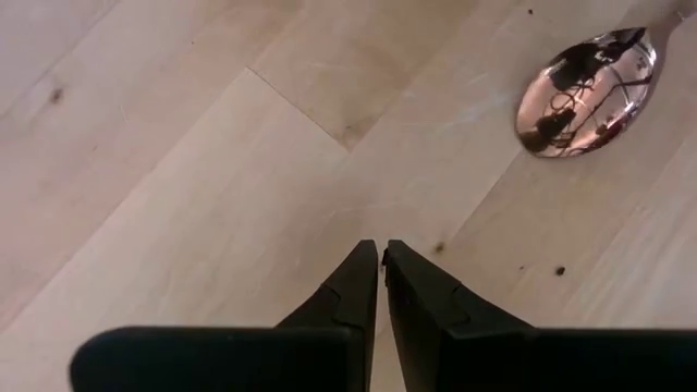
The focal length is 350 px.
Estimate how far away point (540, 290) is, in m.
0.12
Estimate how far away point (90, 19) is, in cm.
11.7
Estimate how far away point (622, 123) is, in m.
0.12
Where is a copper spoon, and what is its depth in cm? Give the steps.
Position in the image: (585, 78)
Endpoints: (579, 44), (642, 108)
Apparent size = √((642 - 579)² + (108 - 44)²) = 90 px
Physical size ≈ 3.3 cm
Depth = focal length × physical size / apparent size = 350 × 3.3 / 90 = 12.8 cm
